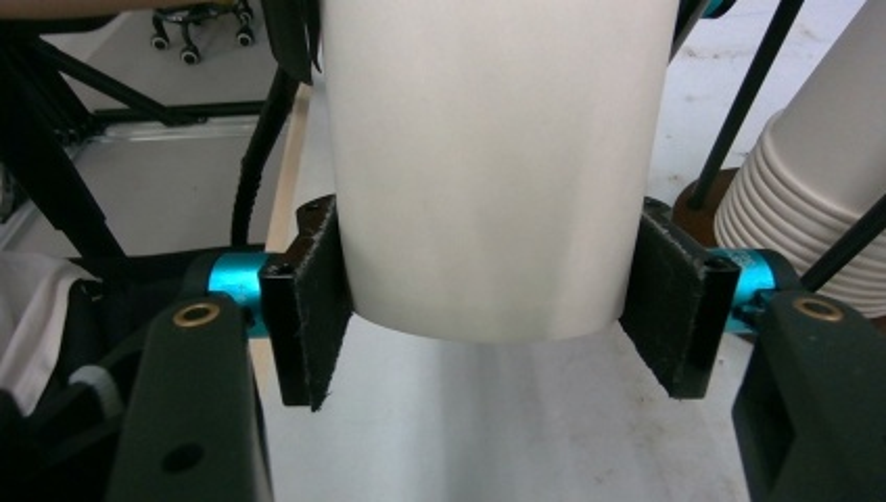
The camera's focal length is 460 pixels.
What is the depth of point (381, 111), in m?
0.072
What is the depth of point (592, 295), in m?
0.082
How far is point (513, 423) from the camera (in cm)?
16.7
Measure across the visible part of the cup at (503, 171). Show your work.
Physical span ≈ 5.6 cm
Edge pixels: (335, 171), (646, 171)
Span in the image = 646 - 335 = 311 px
